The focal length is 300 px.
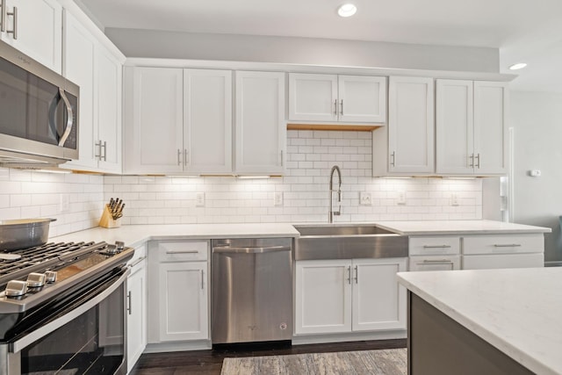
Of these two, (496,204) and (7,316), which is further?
(496,204)

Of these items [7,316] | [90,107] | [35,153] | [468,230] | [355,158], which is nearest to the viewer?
[7,316]

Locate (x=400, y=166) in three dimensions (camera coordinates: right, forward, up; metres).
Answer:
(1.08, 2.75, 0.19)

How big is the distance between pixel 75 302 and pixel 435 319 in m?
1.29

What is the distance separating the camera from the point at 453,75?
9.13ft

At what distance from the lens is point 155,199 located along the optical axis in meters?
2.78

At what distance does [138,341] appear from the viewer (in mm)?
2037

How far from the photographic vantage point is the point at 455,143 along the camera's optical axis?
2809mm

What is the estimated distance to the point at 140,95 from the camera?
8.14 feet

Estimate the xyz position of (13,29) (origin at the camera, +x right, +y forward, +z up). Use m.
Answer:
(-1.16, 1.32, 0.68)

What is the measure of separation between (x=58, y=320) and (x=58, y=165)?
102cm

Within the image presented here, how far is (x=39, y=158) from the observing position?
1354 millimetres

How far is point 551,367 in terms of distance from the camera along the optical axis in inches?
21.4

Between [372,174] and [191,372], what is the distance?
2.27 m

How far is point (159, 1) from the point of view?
2.33 metres

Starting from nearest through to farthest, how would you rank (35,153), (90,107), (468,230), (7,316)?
(7,316) < (35,153) < (90,107) < (468,230)

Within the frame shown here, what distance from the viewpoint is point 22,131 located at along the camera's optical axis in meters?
1.22

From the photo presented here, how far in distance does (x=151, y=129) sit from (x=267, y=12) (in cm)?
134

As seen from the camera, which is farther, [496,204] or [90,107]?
[496,204]

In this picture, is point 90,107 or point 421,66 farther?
point 421,66

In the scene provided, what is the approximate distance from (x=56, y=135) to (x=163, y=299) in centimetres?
135

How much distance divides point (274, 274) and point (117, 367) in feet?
3.69

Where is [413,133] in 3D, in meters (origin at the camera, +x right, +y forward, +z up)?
(1.20, 2.76, 0.49)
